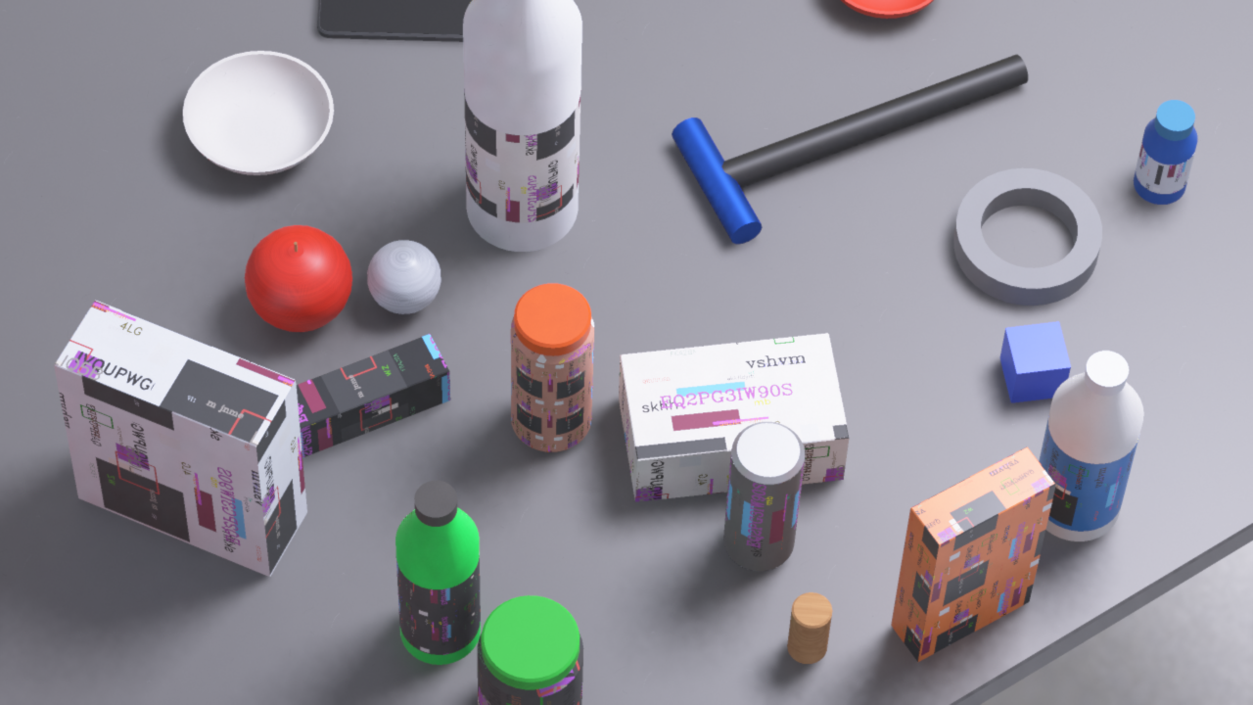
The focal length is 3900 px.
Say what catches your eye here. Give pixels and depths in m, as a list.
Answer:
- can (764,495): 2.806 m
- bowl (257,113): 3.114 m

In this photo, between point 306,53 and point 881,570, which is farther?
point 306,53

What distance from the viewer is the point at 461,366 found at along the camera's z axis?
2.994 meters

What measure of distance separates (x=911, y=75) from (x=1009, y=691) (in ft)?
2.745

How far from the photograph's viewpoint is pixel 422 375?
293.8 centimetres

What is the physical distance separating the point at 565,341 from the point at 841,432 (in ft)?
0.738

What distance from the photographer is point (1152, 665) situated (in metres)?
3.788

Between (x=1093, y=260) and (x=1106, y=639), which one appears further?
(x=1106, y=639)

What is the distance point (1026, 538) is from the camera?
279.5cm

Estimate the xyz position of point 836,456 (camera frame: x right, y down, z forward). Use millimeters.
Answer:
(157, 78, 2916)

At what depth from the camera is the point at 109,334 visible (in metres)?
2.781

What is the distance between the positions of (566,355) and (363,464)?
20.2 cm

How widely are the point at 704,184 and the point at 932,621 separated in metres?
0.441

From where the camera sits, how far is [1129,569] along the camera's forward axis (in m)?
2.911

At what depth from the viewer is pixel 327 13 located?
316.5 centimetres

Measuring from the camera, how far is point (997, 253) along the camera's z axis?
306.3cm

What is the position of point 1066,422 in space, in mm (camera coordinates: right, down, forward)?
(317, 50, 2815)
